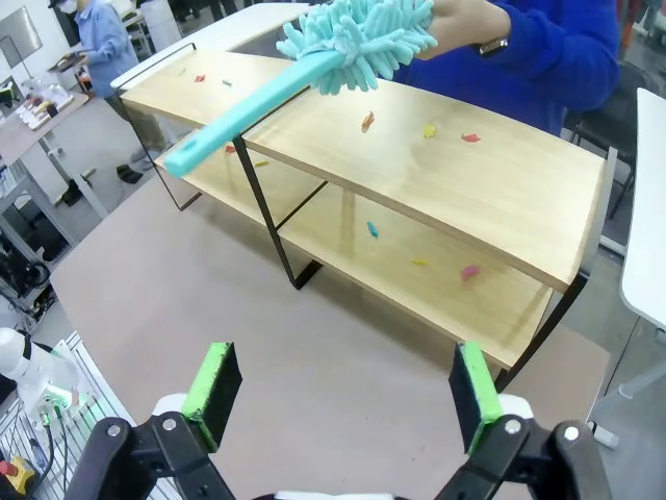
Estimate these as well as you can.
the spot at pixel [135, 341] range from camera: 68.3 cm.
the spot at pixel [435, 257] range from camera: 50.9 cm.
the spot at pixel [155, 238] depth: 85.1 cm.
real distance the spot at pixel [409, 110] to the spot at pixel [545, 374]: 46.2 cm.
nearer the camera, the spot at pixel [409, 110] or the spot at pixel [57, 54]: The spot at pixel [409, 110].
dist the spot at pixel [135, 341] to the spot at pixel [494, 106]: 81.5 cm.
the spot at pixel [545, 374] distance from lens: 52.9 cm.
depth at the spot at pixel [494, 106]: 57.6 cm.
